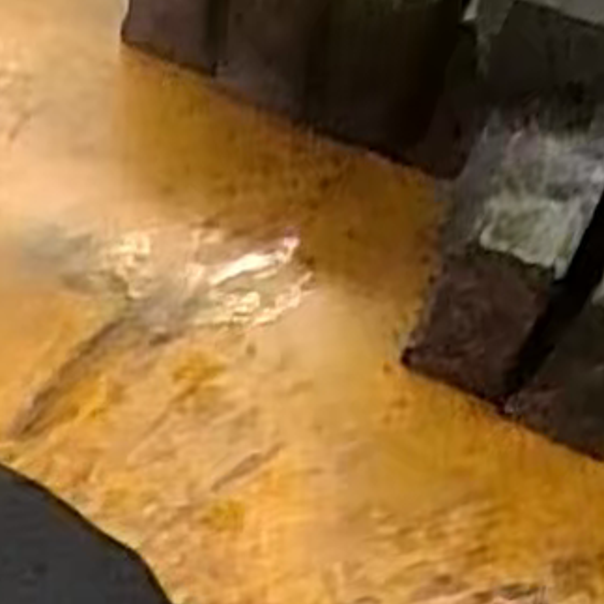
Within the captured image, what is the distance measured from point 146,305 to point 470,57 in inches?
10.17

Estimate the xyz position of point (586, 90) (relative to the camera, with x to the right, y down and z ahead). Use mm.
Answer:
(161, -119, 866)

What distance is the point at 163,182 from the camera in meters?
0.98

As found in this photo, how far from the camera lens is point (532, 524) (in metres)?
0.92

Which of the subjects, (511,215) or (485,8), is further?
(485,8)

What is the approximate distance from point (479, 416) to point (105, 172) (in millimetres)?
302

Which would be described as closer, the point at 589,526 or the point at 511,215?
the point at 511,215

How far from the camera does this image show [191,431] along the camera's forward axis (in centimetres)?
93.5

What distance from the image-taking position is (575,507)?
36.65 inches

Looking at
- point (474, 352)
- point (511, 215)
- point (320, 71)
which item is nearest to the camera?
point (511, 215)

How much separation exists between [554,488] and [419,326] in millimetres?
134

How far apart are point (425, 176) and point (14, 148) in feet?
0.92

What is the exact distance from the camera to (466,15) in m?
0.93

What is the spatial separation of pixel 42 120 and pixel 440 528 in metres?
0.39

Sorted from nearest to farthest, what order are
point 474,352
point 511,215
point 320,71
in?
point 511,215 < point 474,352 < point 320,71

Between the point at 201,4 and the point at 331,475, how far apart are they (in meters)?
0.32

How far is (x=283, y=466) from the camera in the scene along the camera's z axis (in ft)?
3.06

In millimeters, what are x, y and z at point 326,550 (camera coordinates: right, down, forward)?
(16, 155, 907)

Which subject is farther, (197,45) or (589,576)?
(197,45)

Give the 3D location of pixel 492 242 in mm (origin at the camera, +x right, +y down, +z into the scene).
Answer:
(105, -32, 831)

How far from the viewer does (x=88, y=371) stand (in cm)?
94.0

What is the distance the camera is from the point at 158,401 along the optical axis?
3.071 ft

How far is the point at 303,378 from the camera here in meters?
0.96
